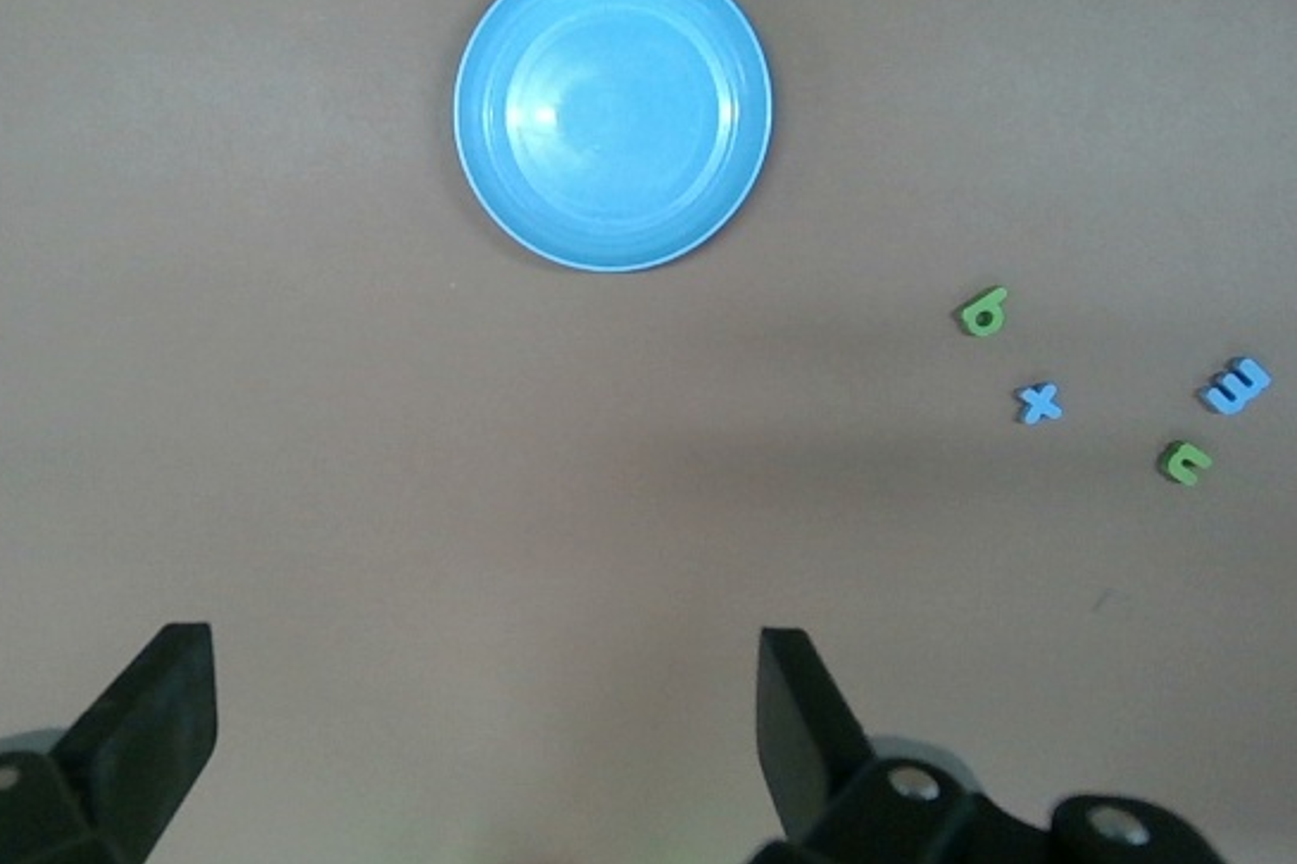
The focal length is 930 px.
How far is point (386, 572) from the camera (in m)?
0.651
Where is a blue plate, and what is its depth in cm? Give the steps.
Pixel: (612, 84)
Edge pixels: (455, 109), (769, 109)
Span in the image = 769 - 455 = 314 px
True span ≈ 19.8 cm
Depth = focal length * true span / span in the image = 930 * 19.8 / 314 = 58.6 cm
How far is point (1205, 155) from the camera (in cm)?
59.2
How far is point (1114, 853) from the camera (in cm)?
9.1
